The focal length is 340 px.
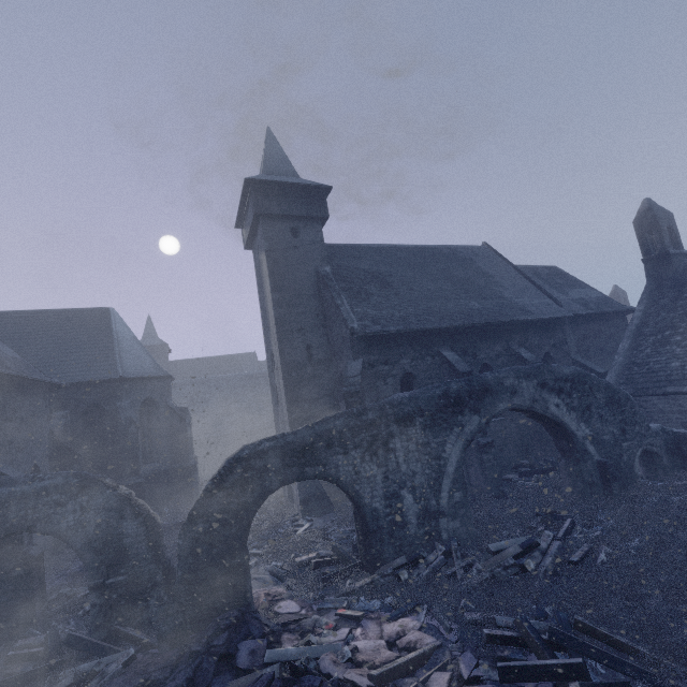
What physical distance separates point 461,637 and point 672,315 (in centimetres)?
1889

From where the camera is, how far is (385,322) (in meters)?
14.8

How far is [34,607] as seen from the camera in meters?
8.71

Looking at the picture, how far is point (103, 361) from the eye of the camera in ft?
60.0

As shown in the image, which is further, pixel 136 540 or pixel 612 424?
pixel 612 424

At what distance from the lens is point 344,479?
29.1ft

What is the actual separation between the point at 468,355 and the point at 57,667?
628 inches

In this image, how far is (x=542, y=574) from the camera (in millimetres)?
7637

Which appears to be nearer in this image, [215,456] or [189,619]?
[189,619]

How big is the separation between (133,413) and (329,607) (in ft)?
46.6

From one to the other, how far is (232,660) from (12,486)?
6.41 m

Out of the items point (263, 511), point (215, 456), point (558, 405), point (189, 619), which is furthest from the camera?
point (215, 456)

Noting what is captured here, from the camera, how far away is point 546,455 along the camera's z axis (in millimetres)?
15758

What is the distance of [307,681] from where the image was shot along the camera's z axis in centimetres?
521

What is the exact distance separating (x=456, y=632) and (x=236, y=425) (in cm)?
2967

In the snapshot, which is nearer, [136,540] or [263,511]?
[136,540]

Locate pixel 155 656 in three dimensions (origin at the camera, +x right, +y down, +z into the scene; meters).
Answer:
(-3.75, 6.23, 6.84)

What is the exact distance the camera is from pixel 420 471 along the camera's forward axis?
31.5ft

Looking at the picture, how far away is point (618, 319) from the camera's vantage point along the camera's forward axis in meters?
21.5

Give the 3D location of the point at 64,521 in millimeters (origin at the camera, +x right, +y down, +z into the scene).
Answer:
(-6488, 4137, 8000)

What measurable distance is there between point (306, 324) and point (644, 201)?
825 inches

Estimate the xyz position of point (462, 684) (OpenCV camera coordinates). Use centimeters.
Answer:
(190, 547, 551)

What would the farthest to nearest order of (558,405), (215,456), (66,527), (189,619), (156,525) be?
(215,456) > (558,405) > (156,525) > (66,527) > (189,619)
